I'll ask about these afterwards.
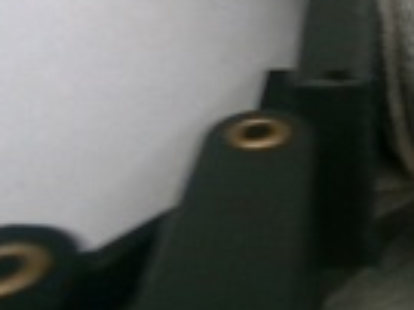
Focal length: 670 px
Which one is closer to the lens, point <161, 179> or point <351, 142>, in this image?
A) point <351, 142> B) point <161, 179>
A
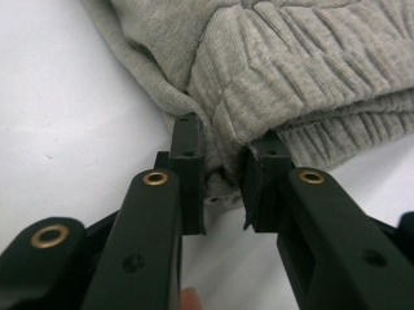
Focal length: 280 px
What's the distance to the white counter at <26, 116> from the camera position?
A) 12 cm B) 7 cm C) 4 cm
A
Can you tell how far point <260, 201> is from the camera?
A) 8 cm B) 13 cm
A
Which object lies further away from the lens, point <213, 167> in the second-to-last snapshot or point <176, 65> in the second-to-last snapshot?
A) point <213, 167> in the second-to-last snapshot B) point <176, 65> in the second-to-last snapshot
B
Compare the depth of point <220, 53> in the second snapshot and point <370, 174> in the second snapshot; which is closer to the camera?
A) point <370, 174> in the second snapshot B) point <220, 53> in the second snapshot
B
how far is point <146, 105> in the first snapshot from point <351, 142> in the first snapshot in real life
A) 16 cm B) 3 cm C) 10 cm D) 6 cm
D
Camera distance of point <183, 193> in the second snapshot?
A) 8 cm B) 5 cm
A
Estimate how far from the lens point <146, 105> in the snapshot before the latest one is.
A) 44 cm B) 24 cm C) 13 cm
C
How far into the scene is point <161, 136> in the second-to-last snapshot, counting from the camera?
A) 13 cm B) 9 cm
A
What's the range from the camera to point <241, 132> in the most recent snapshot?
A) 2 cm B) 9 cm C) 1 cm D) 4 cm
B
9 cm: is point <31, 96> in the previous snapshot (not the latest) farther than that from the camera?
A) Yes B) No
A
